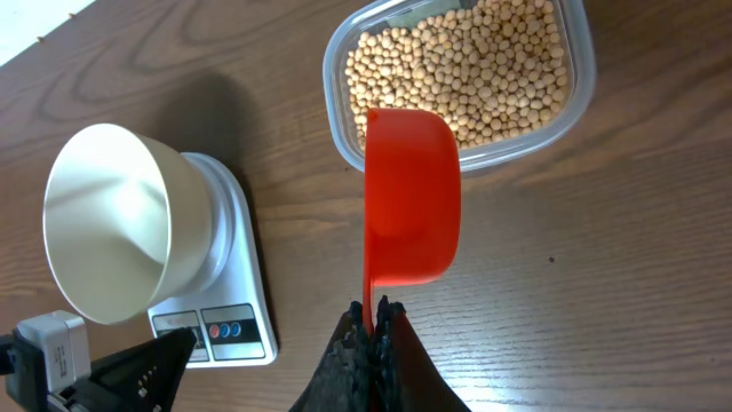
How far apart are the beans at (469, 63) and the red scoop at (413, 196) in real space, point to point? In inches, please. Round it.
I'd say 7 inches.
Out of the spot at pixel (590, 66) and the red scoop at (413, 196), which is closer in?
Looks like the red scoop at (413, 196).
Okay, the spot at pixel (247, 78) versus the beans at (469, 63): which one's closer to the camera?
Should be the beans at (469, 63).
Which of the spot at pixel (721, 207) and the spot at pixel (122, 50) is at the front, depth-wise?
The spot at pixel (721, 207) is in front.
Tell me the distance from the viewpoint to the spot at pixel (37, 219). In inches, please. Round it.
It's about 21 inches away.
